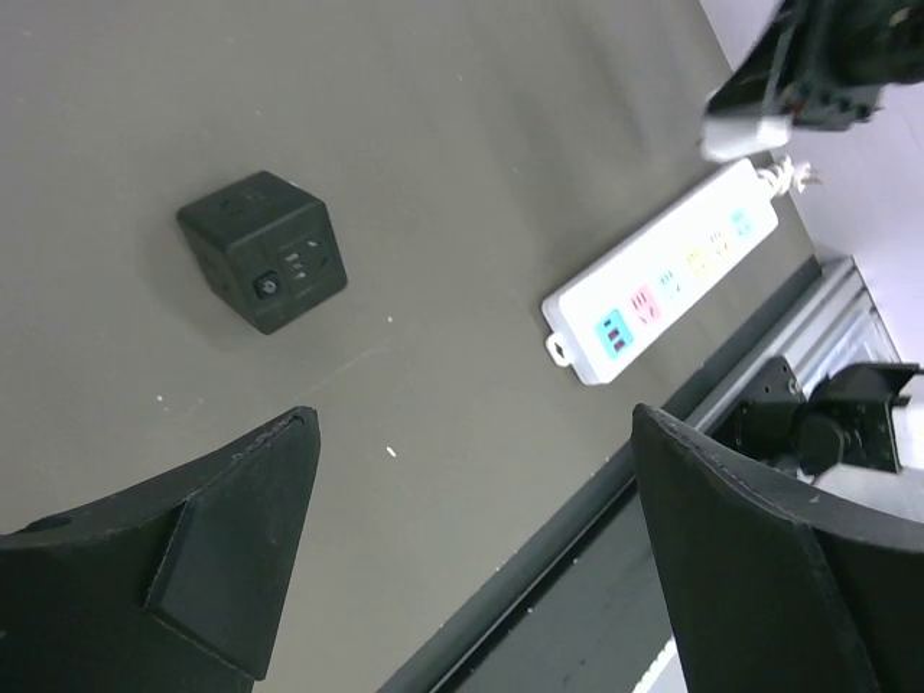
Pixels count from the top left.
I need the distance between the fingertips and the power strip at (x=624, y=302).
~33.8 centimetres
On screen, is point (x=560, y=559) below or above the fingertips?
below
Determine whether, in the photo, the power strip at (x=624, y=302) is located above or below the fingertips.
above
